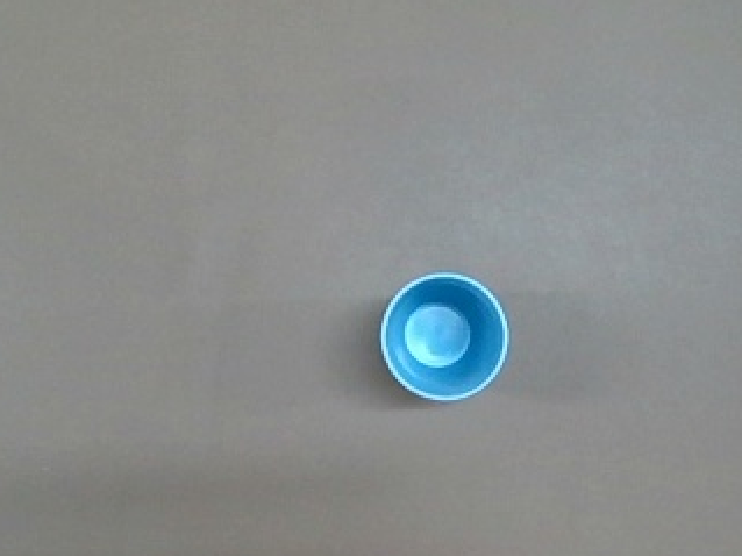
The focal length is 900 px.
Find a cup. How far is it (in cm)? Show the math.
Location: (450, 336)
Edge pixels: (400, 292), (489, 381)
Size in pixels = √((489 - 400)² + (381 - 292)²) = 126 px
Physical size ≈ 8.6 cm
Distance = focal length · physical size / size in pixels = 900 · 8.6 / 126 = 61.4 cm
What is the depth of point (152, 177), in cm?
65.0
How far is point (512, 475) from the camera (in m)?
0.67
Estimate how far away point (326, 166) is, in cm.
64.8
